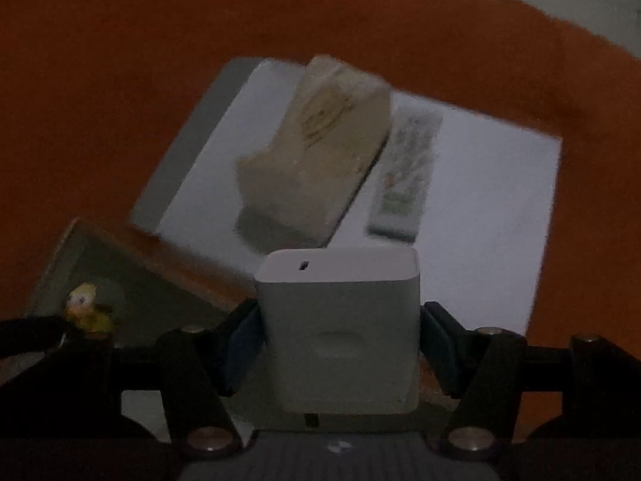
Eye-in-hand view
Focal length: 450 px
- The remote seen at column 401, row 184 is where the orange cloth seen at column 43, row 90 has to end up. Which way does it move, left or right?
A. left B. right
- B. right
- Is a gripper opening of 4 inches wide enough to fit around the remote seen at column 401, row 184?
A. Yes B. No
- A. Yes
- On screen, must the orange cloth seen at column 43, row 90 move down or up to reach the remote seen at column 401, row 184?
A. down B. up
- A. down
